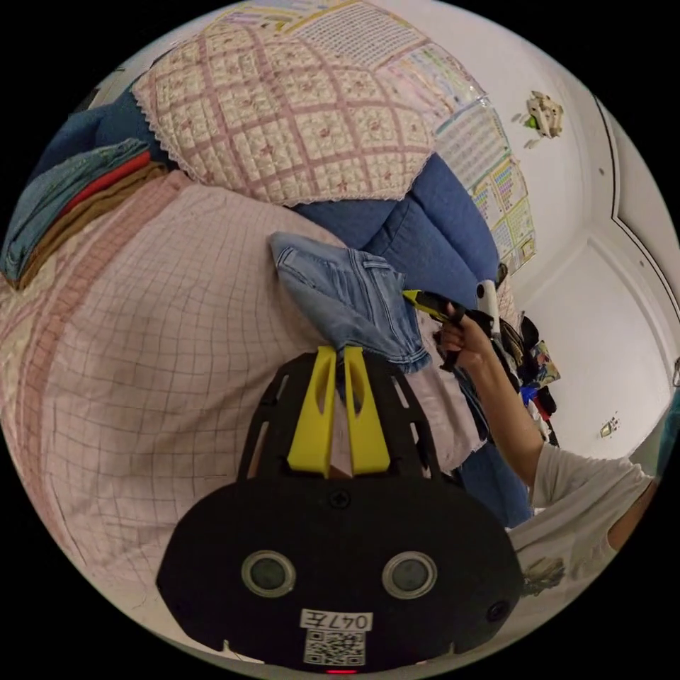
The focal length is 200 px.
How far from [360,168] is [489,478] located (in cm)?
210.1

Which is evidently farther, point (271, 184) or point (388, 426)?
point (271, 184)

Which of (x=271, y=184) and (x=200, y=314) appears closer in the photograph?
(x=200, y=314)

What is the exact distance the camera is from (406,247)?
63.9 centimetres

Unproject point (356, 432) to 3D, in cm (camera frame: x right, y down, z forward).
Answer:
(0.5, 3.3, 7.2)

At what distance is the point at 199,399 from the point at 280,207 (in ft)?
1.521

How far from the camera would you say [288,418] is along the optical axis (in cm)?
7.5

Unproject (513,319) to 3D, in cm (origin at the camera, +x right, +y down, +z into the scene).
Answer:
(165.5, -25.3, 152.7)

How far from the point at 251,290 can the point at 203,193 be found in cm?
28.1

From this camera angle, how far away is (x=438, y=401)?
422 millimetres

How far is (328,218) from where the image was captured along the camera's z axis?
490mm

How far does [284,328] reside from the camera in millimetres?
248

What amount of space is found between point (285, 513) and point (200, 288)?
24.1cm

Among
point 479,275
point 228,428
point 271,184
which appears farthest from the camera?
point 479,275

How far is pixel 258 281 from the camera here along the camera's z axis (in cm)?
26.2

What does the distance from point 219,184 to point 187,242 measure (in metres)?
0.276

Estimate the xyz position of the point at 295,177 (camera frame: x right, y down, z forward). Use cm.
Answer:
(-11.8, -40.1, 36.9)

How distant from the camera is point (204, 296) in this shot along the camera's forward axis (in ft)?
0.627

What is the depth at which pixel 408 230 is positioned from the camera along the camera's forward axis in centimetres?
61.2

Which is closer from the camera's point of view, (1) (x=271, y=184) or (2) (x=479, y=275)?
(1) (x=271, y=184)

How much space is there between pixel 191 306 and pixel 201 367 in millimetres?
73

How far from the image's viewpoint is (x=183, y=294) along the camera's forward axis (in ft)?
0.563

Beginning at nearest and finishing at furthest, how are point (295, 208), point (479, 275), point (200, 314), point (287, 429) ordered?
point (287, 429) < point (200, 314) < point (295, 208) < point (479, 275)
